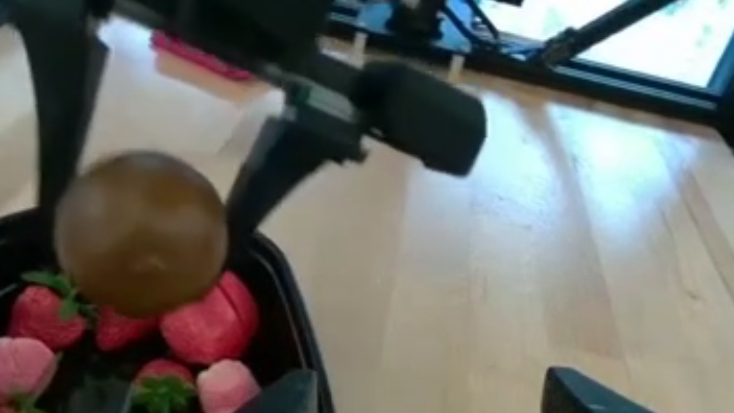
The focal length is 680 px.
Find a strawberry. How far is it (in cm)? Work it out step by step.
Pixel: (44, 311)
Edges: (15, 298), (86, 322)
Span in pixels = √((86 − 15)² + (322 − 298)²) = 75 px
Physical span ≈ 3.2 cm
Distance from the camera = focal length × physical span ÷ span in pixels = 680 × 3.2 ÷ 75 = 29.0 cm
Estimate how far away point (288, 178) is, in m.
0.24
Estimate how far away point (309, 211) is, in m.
0.46
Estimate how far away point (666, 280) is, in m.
0.47
